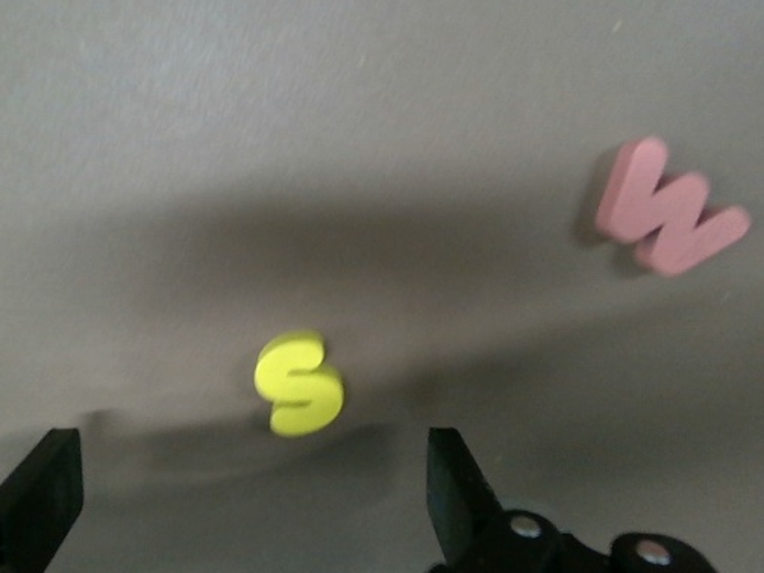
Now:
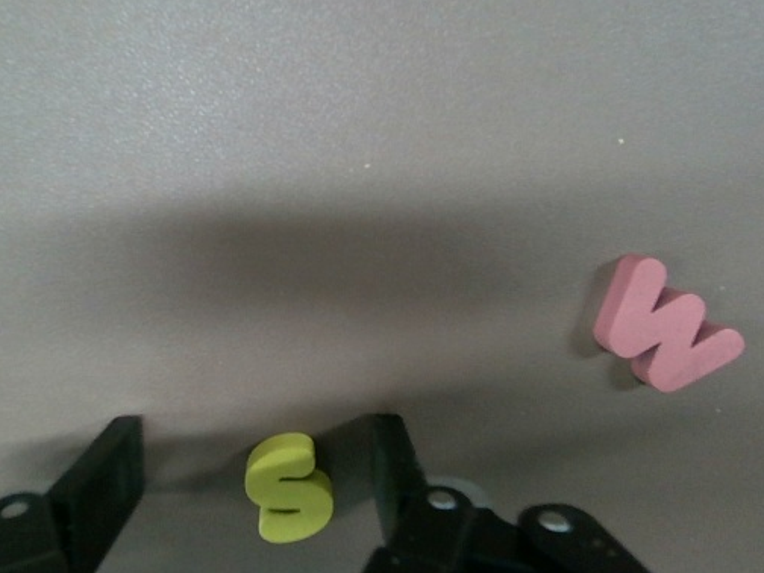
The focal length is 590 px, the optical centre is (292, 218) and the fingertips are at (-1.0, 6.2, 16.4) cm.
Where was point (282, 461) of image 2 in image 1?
[291, 353]
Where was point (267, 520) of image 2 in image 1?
[278, 415]
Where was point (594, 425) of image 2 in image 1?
[600, 315]
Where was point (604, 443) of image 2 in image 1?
[610, 333]
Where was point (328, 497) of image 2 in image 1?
[338, 390]
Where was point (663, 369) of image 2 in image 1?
[666, 252]
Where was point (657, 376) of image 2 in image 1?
[660, 259]
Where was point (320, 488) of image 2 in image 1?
[330, 382]
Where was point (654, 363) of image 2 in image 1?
[656, 246]
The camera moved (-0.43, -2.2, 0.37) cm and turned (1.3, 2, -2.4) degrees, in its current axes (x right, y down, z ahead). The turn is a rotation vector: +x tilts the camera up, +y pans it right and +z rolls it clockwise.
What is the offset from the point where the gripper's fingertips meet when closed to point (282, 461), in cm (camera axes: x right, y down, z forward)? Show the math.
Same point in image 1: (291, 353)
Lens distortion: small
With the camera's turn undone = (291, 353) rotated by (-1.3, -2, 2.4) degrees = (264, 367)
Disparity in y = 367 - 461 = -94 px
Pixels from centre = 367 - 218 = 149 px
Depth = (focal length × move down - pixels from centre × move ahead) / disparity = (590 × (-2.2) - 149 × 0.37) / (-94) = (-1298 - 55.13) / (-94) = -1353.13 / (-94) = 14.4 cm
Right of the camera = (x - centre x) × depth / focal length = (282 - 292) × 14.4 / 590 = -0.2 cm
Down from the camera = (y - centre y) × depth / focal length = (461 - 218) × 14.4 / 590 = 5.9 cm
From the fingertips = (right, down, depth) - fingertips = (-0.2, 5.9, 14.4) - (-1.0, 6.2, 16.4) = (0.8, -0.3, -2.0) cm
Would closing now pinch that exact spot? yes
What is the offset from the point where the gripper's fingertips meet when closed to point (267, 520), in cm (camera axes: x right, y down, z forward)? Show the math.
Same point in image 1: (278, 415)
Lens distortion: small
With the camera's turn undone = (278, 415) rotated by (-1.3, -2, 2.4) degrees = (249, 429)
Disparity in y = 429 - 520 = -91 px
Pixels from centre = 429 - 218 = 211 px
Depth = (focal length × move down - pixels from centre × move ahead) / disparity = (590 × (-2.2) - 211 × 0.37) / (-91) = (-1298 - 78.07) / (-91) = -1376.07 / (-91) = 15.1 cm
Right of the camera = (x - centre x) × depth / focal length = (267 - 292) × 15.1 / 590 = -0.6 cm
Down from the camera = (y - centre y) × depth / focal length = (520 - 218) × 15.1 / 590 = 7.7 cm
From the fingertips = (right, down, depth) - fingertips = (-0.6, 7.7, 15.1) - (-1.0, 6.2, 16.4) = (0.4, 1.5, -1.3) cm
Would closing now pinch that exact spot? maybe
